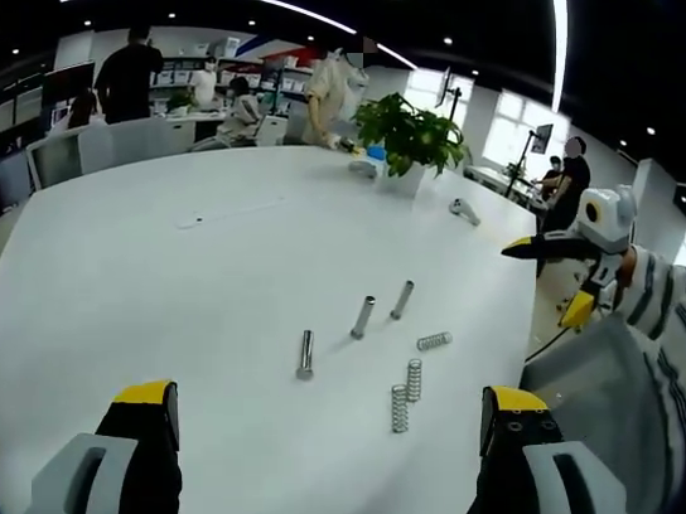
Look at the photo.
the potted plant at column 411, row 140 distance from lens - 0.75 m.
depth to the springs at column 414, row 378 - 0.27 m.
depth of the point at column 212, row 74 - 3.30 m.
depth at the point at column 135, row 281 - 0.29 m.
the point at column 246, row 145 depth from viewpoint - 2.28 m.
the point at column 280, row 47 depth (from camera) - 4.50 m.
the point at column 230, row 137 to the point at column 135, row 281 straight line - 2.40 m.
